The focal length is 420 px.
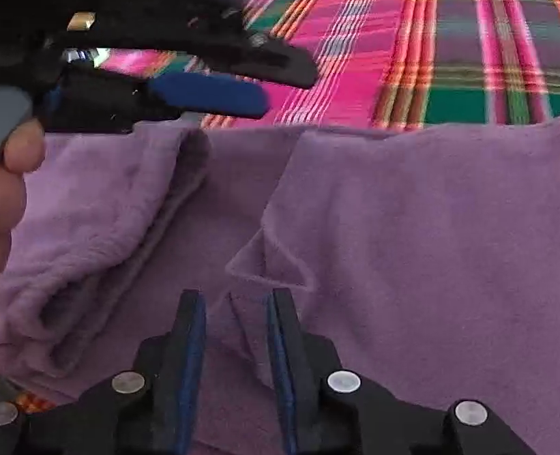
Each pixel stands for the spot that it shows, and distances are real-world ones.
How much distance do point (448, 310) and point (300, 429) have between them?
2.90 inches

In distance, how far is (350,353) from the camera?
13.2cm

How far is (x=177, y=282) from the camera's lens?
179mm

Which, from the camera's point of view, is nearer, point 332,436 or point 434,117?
point 332,436

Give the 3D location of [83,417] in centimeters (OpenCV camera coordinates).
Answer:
(-3.6, 3.7, 6.7)

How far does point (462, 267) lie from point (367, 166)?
0.184 feet

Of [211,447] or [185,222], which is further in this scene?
[185,222]

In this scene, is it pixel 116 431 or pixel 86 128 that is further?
pixel 86 128

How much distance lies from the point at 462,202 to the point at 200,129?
0.13m

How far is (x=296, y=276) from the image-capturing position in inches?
5.70

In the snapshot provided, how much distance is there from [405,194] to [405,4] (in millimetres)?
260

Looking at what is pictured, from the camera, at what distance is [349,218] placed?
156 millimetres

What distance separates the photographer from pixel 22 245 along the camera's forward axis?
215mm

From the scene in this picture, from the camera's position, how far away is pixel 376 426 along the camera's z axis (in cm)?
7.0

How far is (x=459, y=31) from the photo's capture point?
0.881 feet

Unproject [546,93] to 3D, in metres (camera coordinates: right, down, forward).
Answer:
(0.158, -0.073, 0.199)

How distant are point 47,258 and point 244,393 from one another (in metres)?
0.13

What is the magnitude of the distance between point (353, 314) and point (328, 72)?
200 mm

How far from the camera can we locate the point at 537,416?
0.10 metres

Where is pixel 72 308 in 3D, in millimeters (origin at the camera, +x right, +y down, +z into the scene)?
(-89, 37, 164)

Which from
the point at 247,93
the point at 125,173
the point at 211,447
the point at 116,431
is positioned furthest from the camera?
the point at 125,173

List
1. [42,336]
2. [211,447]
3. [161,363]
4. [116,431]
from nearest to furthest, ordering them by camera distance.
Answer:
[116,431] < [161,363] < [211,447] < [42,336]

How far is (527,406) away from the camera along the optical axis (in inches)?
3.93
